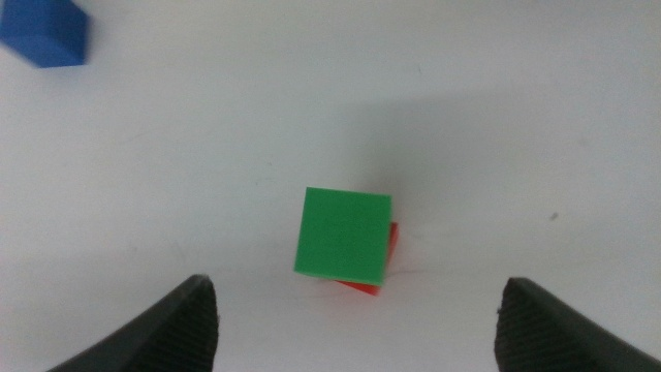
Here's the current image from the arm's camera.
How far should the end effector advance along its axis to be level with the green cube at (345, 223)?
approximately 5.6 inches
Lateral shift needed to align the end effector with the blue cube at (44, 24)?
9.5 inches to the left
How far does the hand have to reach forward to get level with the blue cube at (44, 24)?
approximately 12.0 inches
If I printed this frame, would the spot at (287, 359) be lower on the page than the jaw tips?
yes
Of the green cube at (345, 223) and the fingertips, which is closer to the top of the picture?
the green cube at (345, 223)
